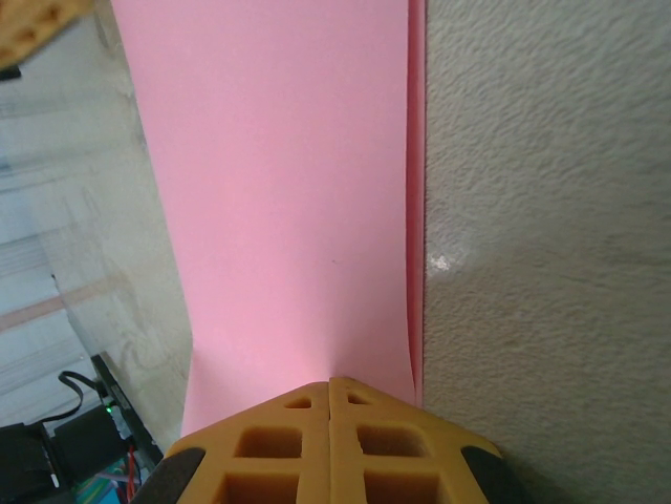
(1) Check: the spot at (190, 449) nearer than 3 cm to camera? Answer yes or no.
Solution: no
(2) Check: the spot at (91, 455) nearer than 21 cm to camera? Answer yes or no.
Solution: no
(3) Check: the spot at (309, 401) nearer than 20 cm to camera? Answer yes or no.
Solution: yes
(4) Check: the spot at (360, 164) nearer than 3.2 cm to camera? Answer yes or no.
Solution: no
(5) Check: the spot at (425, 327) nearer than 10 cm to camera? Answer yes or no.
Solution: yes
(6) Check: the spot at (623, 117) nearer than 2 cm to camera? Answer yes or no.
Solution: no
